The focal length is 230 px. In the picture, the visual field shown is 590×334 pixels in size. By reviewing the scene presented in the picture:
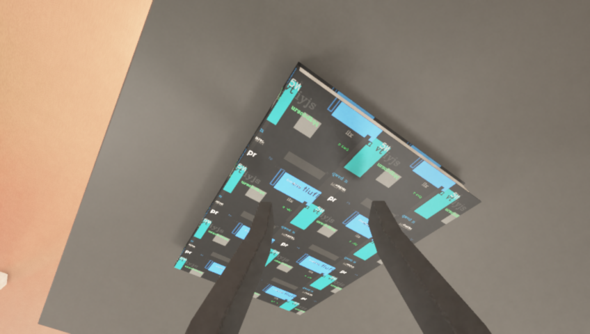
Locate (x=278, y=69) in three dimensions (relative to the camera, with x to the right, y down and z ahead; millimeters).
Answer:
(-11, -65, 152)

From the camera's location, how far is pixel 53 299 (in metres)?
0.38

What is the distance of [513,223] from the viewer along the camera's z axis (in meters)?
0.22

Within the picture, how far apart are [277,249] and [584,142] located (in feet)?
0.84

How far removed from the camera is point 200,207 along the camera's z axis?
9.11 inches

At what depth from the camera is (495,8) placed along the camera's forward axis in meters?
0.13

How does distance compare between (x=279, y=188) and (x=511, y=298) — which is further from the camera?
(x=511, y=298)

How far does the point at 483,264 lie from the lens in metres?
0.25

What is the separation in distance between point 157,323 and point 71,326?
19.3cm

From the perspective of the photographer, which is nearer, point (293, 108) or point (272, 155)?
point (293, 108)

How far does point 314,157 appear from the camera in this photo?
161 mm

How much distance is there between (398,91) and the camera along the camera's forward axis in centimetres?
15.5

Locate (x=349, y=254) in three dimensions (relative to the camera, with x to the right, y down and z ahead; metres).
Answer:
(0.053, 0.084, 0.220)

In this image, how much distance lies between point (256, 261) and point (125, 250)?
26.0 centimetres

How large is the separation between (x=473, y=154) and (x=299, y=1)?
168 millimetres

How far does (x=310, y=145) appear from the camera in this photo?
15.6 centimetres

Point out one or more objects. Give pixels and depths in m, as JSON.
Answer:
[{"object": "book", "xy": [321, 195], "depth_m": 0.180}]
